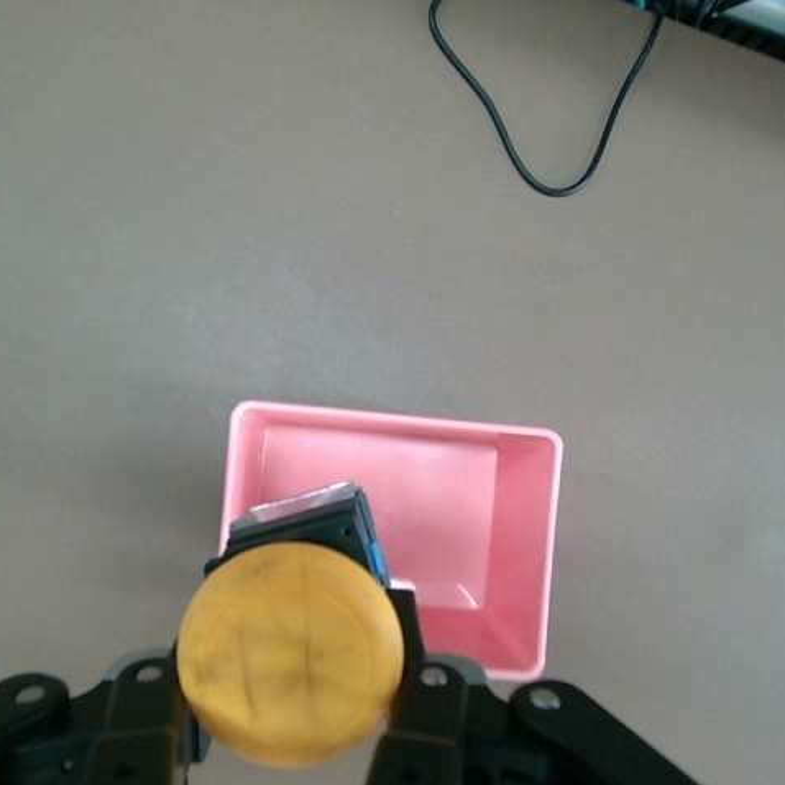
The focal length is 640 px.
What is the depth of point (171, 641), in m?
0.332
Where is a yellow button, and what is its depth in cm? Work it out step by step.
Pixel: (293, 654)
Opposite edges: (186, 610), (393, 698)
Apparent span = sqrt((393 - 186)^2 + (698 - 610)^2) = 225 px
Actual span ≈ 4.1 cm
Depth = focal length * actual span / apparent span = 640 * 4.1 / 225 = 11.7 cm
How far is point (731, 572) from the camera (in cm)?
35.2
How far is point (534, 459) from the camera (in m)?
0.297
